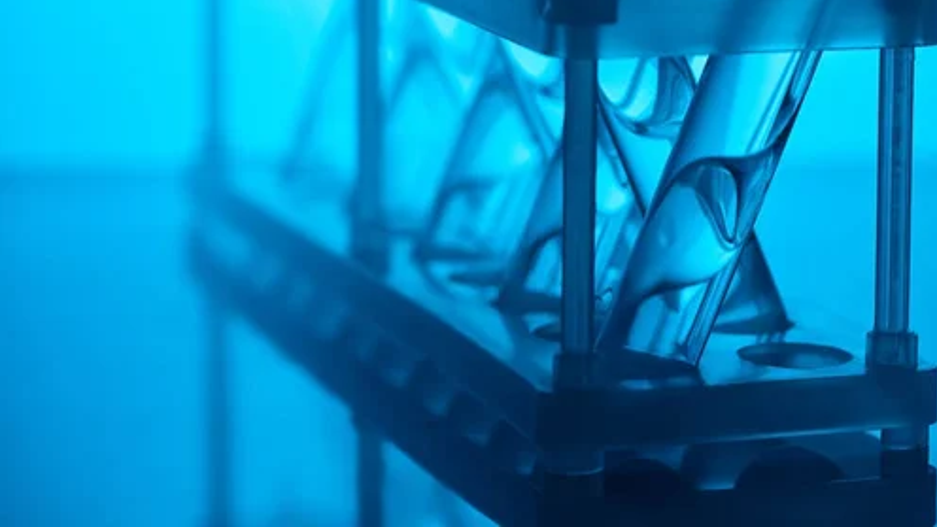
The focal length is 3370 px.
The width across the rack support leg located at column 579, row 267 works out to 0.2 inches.
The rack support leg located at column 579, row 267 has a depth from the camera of 21.8 inches.
